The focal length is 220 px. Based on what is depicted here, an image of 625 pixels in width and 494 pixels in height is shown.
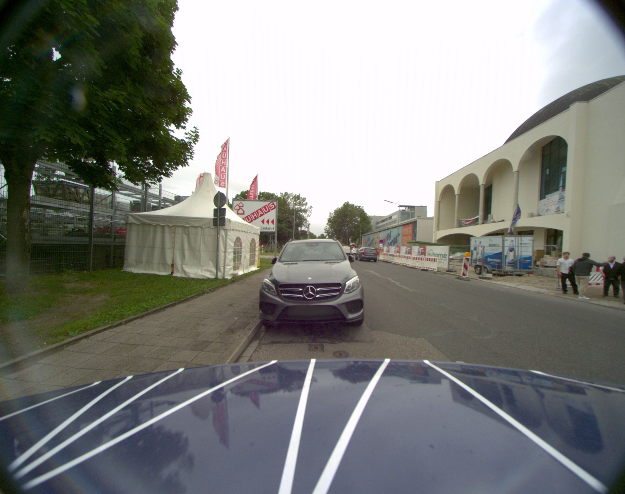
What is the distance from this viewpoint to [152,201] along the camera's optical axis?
40.9 ft

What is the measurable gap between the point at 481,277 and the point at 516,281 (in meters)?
1.57

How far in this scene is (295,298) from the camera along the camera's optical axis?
3510 millimetres

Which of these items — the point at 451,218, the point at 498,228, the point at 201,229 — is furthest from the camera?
the point at 451,218

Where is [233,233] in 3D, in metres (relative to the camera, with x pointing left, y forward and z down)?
(3.24, 8.89, -0.63)

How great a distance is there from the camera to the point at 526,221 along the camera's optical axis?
18.2 meters

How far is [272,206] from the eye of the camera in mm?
20167

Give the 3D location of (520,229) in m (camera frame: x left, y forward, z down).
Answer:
(-19.38, 20.60, -1.91)

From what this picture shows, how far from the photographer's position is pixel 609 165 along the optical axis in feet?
44.0

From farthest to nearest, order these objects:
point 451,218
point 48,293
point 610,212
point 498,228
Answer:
point 451,218 > point 498,228 > point 610,212 > point 48,293

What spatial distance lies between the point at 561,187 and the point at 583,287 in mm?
13978

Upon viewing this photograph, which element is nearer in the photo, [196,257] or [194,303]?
[194,303]

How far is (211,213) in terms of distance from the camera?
9.16m

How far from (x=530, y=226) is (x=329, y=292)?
2273 cm

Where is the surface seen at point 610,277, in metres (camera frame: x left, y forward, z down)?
(-11.21, 8.30, 1.04)

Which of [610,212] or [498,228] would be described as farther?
[498,228]

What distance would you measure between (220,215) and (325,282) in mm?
5991

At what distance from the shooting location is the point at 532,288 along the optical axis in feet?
35.4

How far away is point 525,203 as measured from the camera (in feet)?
66.5

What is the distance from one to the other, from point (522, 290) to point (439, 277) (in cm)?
372

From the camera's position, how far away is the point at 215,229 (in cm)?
823

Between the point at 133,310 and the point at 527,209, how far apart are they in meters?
28.4
